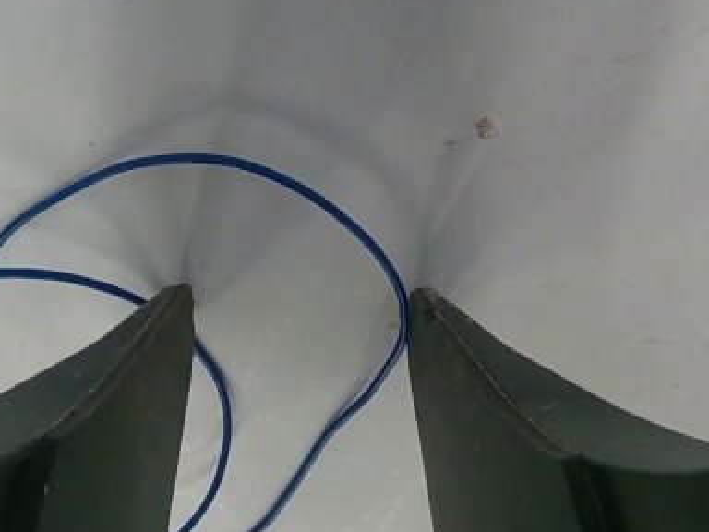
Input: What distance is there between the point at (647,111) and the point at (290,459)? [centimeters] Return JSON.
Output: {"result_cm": 10.9}
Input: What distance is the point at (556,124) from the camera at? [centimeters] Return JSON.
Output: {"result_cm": 13.4}
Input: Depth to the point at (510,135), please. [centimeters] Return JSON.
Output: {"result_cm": 13.4}
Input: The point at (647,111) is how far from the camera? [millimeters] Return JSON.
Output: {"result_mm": 133}
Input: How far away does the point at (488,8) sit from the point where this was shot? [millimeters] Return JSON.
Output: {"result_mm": 123}
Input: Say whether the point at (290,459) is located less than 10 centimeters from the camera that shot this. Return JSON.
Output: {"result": false}
